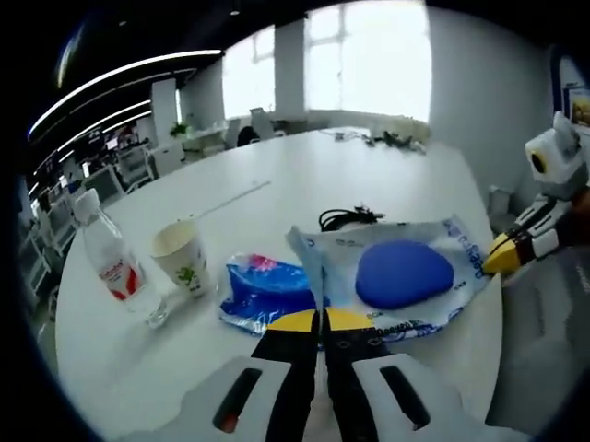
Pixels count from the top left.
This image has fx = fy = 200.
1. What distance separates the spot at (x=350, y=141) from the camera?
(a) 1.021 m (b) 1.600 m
a
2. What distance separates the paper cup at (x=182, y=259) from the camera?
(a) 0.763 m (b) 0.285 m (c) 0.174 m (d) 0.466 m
c
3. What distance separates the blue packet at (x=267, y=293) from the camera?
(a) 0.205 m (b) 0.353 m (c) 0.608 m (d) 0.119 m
a
